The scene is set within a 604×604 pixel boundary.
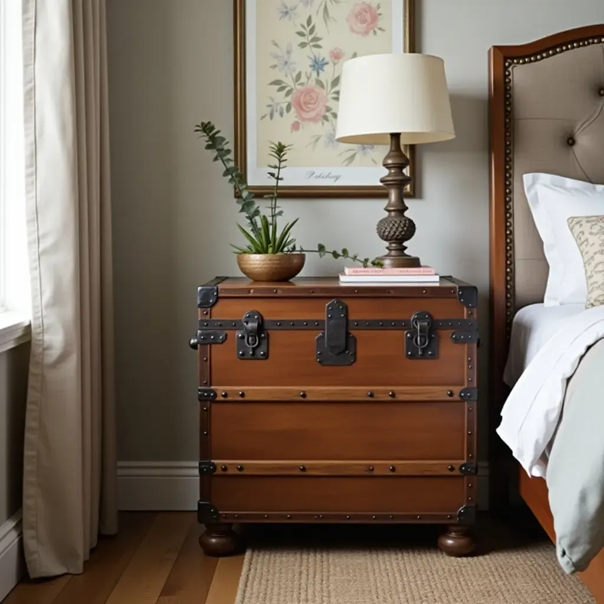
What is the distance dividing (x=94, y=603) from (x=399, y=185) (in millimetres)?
1458

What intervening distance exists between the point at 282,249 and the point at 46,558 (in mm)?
1109

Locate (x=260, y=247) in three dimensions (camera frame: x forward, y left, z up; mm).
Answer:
(2521, 126, 166)

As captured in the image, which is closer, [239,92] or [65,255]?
[65,255]

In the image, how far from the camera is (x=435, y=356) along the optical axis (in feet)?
7.55

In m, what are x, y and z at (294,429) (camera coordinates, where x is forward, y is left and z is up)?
(2.32, 0.02, -0.35)

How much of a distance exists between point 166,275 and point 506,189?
117 centimetres

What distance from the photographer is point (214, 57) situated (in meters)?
2.78

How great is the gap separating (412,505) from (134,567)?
79cm

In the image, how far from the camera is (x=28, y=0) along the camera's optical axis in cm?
213

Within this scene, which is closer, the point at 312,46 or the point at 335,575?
the point at 335,575

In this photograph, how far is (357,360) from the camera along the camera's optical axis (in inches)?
90.9

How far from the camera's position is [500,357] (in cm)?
269

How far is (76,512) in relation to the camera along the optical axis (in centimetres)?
224

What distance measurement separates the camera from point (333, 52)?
276cm

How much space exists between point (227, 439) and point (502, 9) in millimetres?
1669

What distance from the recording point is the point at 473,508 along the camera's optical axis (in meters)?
2.32

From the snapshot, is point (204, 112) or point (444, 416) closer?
point (444, 416)

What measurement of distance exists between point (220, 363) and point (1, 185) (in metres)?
0.78

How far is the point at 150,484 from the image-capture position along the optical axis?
9.33ft

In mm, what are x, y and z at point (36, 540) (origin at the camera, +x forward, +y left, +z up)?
(2211, 707, -634)
